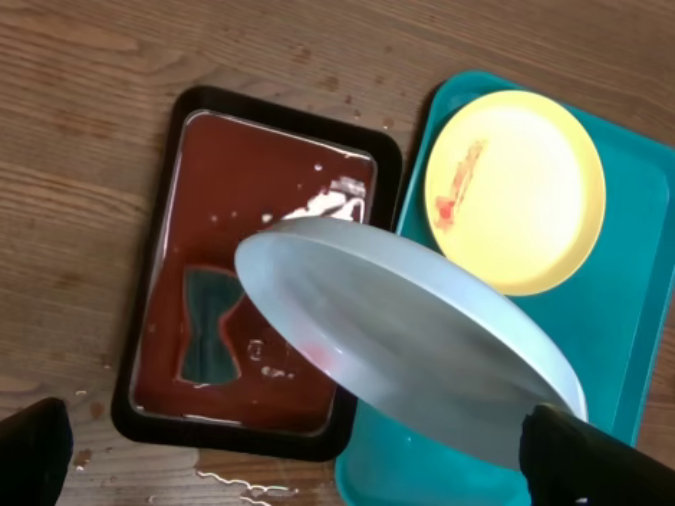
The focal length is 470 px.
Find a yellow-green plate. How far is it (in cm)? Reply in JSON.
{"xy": [514, 187], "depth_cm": 44.1}
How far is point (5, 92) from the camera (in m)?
0.356
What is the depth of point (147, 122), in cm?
37.8
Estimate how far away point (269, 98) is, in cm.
39.7
